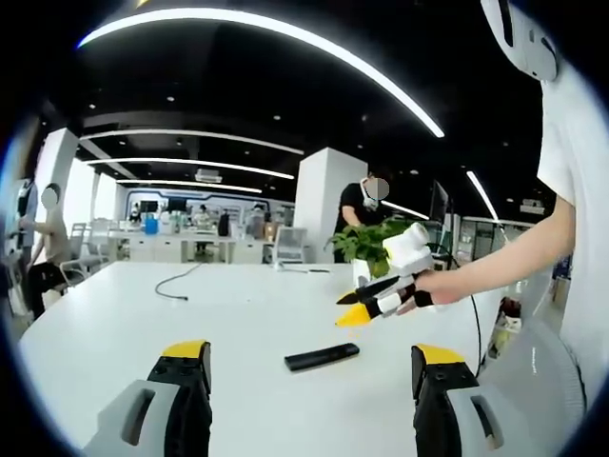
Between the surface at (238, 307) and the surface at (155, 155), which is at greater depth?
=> the surface at (155, 155)
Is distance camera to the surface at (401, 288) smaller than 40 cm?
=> yes
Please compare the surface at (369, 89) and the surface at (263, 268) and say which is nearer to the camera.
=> the surface at (263, 268)
